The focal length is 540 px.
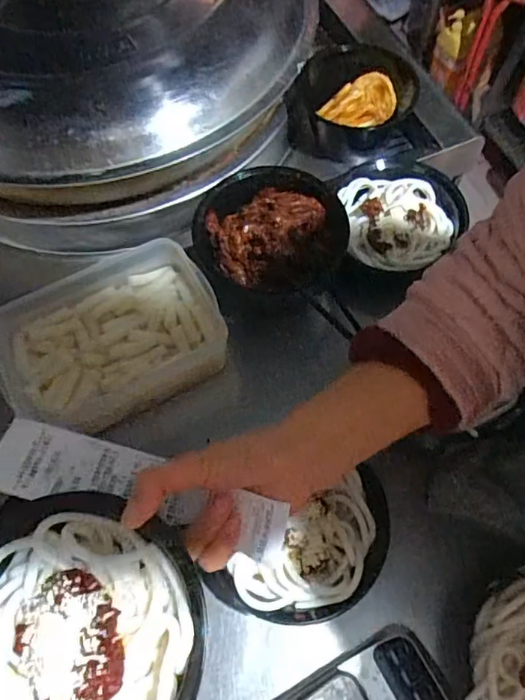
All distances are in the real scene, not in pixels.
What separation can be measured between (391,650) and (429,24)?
223.2 cm

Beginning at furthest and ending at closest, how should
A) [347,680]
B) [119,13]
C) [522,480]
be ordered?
[119,13] → [522,480] → [347,680]

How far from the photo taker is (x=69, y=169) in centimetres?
63.2

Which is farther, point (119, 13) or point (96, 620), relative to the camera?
point (119, 13)

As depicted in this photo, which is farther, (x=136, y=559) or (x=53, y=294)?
(x=53, y=294)

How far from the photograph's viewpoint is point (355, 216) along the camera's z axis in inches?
26.98

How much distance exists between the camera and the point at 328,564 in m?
0.491

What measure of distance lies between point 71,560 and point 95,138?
1.568ft

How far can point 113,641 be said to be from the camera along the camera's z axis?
30.8 centimetres

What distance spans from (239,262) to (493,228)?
0.298m

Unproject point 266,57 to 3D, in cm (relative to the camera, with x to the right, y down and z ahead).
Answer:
(0.8, -38.0, 71.0)

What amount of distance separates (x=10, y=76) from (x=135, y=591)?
23.49 inches

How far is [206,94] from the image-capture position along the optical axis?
657 mm

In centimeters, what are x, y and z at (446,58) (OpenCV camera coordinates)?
(66.6, -104.3, 192.0)

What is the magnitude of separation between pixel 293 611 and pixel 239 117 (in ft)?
1.808

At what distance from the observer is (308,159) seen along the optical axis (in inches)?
33.39

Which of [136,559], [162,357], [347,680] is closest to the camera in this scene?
[136,559]

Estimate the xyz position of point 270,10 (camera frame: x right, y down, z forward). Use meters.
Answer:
(0.013, -0.449, 0.724)

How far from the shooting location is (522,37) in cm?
159.1

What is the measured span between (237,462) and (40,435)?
5.73 inches

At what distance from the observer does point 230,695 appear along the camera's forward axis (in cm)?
63.4

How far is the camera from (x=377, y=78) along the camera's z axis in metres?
0.821
